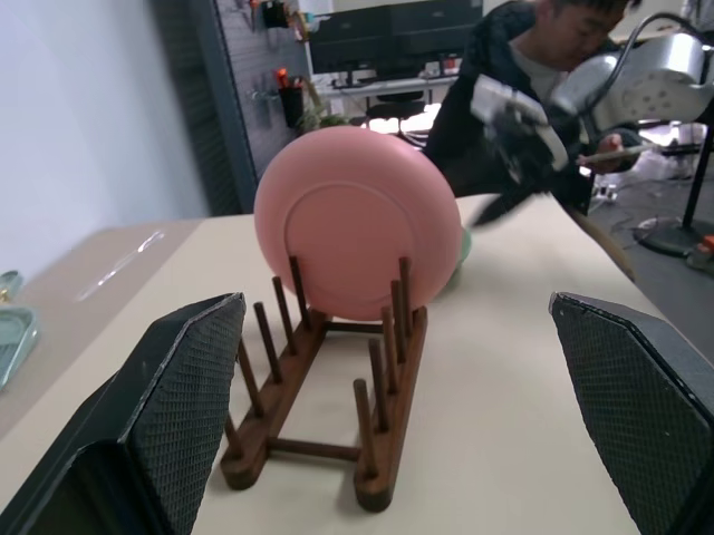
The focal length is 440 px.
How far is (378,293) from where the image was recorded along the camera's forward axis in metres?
0.389

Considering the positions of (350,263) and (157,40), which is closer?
(350,263)

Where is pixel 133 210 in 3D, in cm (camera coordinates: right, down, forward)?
(-45.1, -12.7, 89.2)

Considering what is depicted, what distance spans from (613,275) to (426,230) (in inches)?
10.01

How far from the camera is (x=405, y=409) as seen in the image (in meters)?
0.322

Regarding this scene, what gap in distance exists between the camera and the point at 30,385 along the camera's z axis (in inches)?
16.61

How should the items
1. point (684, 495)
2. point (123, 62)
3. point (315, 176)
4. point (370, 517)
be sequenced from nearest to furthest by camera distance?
point (684, 495), point (370, 517), point (315, 176), point (123, 62)

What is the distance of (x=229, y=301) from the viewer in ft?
0.312

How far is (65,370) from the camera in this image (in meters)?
0.434

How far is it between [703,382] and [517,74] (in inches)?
39.66

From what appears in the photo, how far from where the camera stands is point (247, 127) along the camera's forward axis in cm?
108.2

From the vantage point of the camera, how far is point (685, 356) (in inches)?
2.65

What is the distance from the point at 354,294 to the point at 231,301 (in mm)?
303

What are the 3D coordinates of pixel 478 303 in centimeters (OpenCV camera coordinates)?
(12.7, 3.3, 45.1)

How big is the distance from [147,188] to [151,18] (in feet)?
1.345

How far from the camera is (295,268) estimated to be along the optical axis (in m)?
0.390

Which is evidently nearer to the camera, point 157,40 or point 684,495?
point 684,495

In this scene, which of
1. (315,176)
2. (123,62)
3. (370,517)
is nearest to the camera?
(370,517)

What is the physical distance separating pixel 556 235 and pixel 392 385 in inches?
14.34

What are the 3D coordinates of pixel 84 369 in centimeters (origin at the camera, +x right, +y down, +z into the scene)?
(-26.7, 9.7, 43.1)

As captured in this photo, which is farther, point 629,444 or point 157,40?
point 157,40

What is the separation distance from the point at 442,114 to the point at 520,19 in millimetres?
246

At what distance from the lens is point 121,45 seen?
89.0 centimetres
